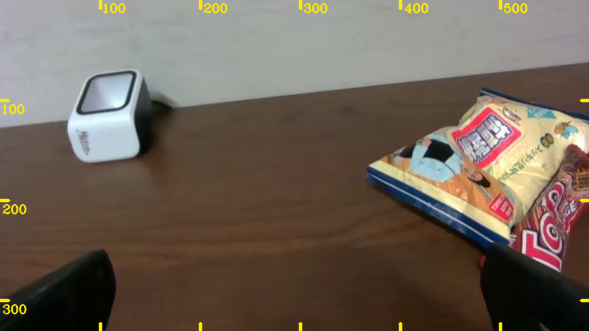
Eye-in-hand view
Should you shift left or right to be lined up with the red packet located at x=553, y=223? Right
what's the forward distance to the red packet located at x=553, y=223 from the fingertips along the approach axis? 16.5 cm
